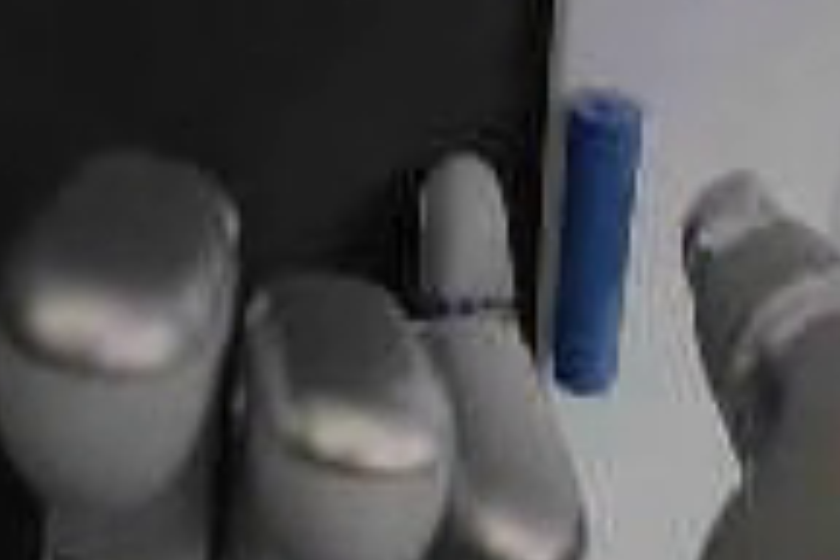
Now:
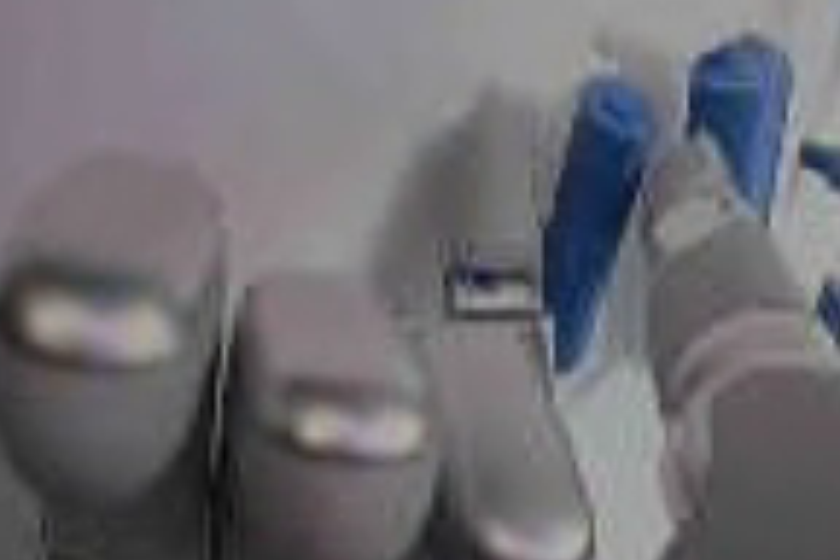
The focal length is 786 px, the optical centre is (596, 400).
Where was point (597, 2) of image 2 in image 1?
out of view
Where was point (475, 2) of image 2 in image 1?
out of view
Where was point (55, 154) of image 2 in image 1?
out of view
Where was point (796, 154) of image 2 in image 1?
out of view
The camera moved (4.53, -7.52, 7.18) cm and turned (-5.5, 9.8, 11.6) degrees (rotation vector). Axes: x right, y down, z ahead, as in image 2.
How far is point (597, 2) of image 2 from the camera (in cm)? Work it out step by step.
In image 1: out of view, so can't triangulate
Depth by eye ≈ 14.8 cm
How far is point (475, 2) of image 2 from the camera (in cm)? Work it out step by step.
In image 1: out of view, so can't triangulate
Depth by eye ≈ 12.3 cm
